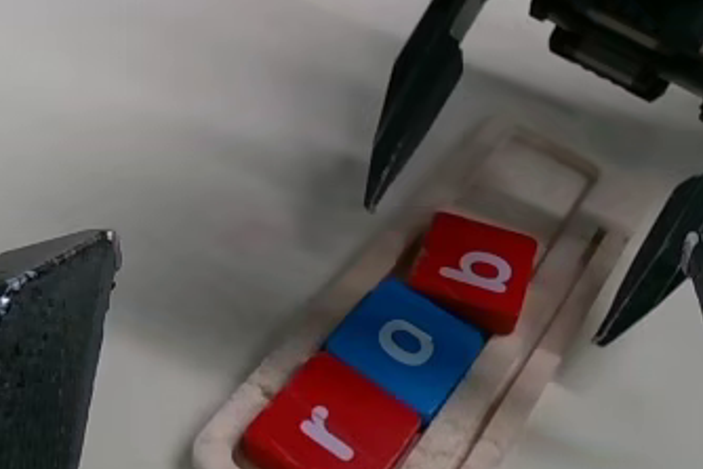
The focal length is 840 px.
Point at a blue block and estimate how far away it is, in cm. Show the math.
Position in the image: (396, 339)
Edge pixels: (355, 307), (458, 380)
Apparent span = sqrt((458 - 355)^2 + (380 - 307)^2) = 126 px
Physical span: about 3.4 cm
Depth = focal length * physical span / apparent span = 840 * 3.4 / 126 = 22.7 cm
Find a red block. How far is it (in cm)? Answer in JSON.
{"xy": [331, 438], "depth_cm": 20.1}
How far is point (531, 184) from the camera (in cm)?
28.7
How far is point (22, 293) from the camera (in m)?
0.076
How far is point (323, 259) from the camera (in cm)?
25.0
